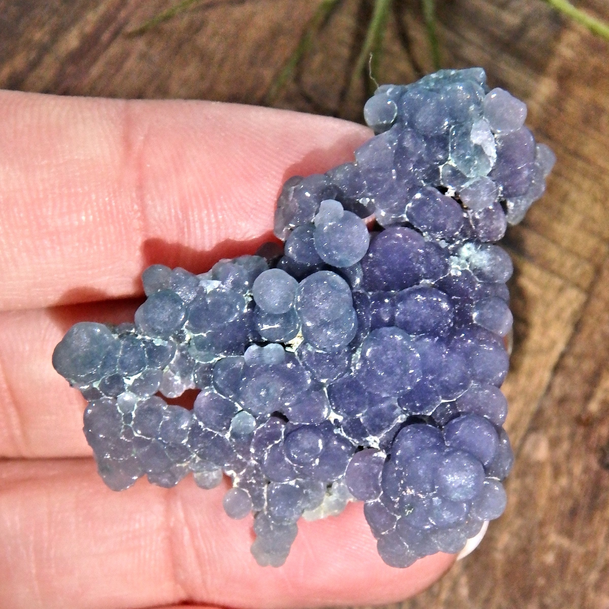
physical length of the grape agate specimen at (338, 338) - 45 millimetres
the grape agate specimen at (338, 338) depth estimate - 81 millimetres
